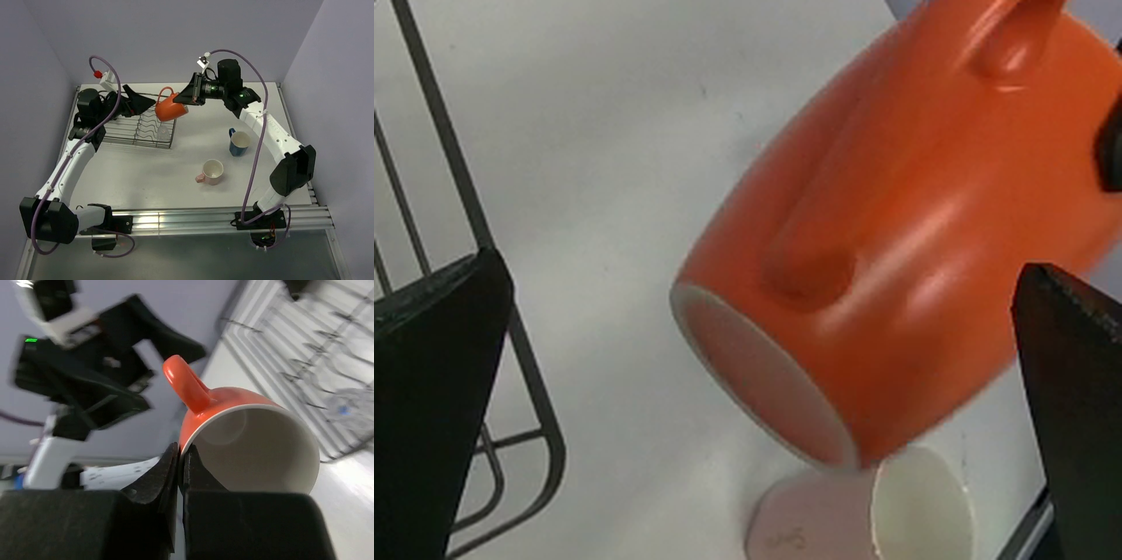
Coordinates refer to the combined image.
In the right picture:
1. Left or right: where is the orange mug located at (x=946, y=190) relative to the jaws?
That's right.
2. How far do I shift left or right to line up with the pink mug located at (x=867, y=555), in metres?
Something like 0.040 meters to the right.
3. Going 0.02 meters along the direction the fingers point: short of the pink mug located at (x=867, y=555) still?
yes
